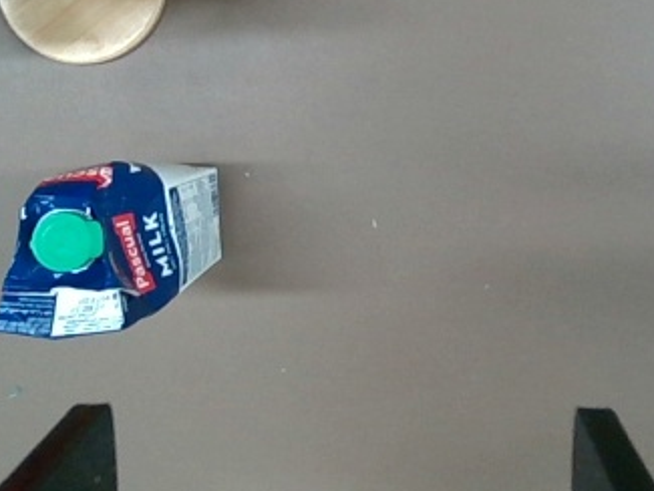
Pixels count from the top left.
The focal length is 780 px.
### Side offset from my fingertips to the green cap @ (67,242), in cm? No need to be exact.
About 16 centimeters to the left.

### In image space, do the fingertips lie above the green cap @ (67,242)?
No.

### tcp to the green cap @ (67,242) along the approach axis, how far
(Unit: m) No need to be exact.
Approx. 0.23 meters.

